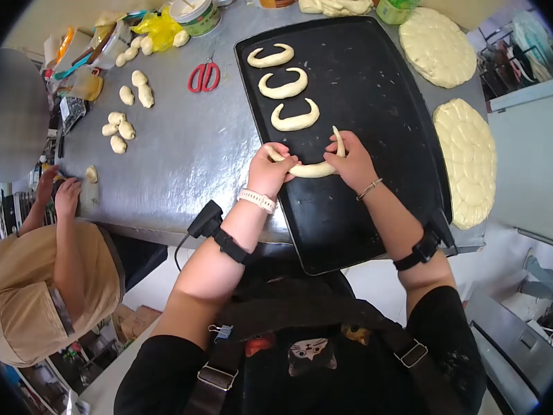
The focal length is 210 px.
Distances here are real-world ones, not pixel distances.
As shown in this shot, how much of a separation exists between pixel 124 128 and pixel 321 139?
54.6 centimetres

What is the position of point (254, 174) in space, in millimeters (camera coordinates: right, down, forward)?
(-38, -55, 360)

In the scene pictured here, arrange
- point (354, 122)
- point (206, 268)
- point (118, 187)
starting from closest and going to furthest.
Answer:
point (206, 268) < point (354, 122) < point (118, 187)

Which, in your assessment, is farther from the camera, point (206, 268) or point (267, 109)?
point (267, 109)

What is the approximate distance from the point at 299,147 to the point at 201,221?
0.849ft

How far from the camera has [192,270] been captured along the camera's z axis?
0.306 metres

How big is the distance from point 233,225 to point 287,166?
0.447 feet

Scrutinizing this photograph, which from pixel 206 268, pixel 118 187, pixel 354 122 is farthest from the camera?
pixel 118 187

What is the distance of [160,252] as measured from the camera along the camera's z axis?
781 millimetres

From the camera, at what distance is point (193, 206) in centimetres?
51.1

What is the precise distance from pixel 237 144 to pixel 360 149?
27.1 centimetres

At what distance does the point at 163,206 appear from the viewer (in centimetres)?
52.2

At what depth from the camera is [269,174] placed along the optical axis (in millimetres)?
353

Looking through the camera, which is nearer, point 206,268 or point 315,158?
point 206,268

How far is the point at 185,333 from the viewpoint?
242 millimetres

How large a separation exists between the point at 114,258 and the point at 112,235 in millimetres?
78

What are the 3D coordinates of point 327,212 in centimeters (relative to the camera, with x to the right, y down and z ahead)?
(10.9, 1.1, 45.4)

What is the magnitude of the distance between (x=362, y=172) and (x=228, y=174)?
297mm

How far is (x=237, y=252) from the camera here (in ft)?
1.067

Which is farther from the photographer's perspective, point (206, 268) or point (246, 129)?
point (246, 129)

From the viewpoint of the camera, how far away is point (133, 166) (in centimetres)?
52.1

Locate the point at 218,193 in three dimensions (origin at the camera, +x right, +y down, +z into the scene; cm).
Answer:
(-13.7, -3.4, 49.5)

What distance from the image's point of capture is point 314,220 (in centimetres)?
45.4
